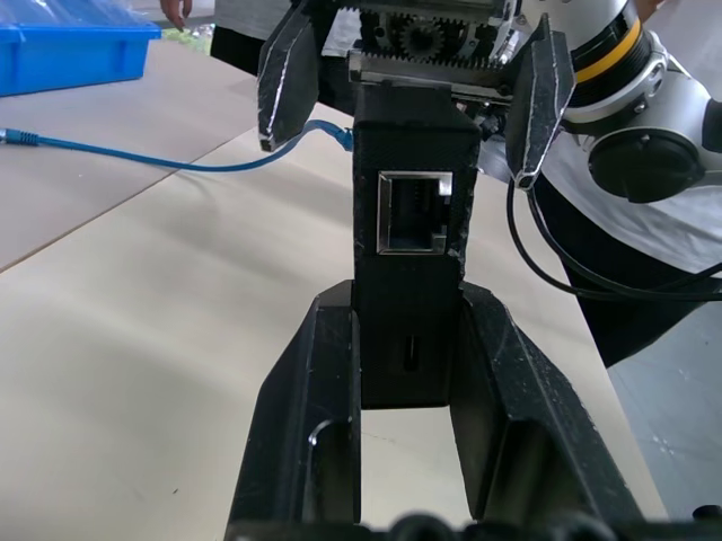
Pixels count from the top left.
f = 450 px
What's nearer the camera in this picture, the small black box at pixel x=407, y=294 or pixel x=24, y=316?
the small black box at pixel x=407, y=294

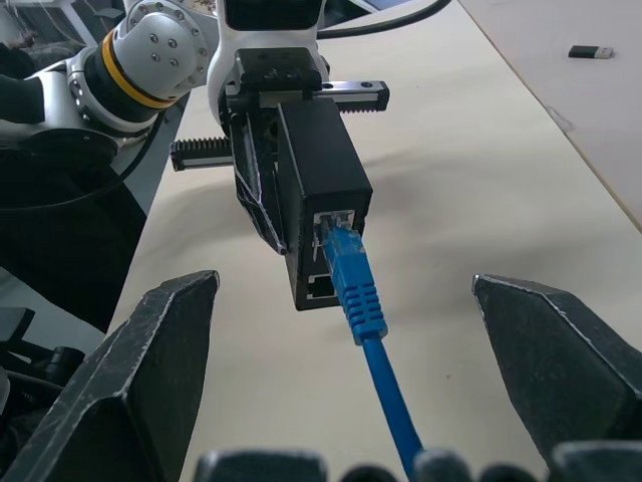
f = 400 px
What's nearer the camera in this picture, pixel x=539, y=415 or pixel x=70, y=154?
pixel x=539, y=415

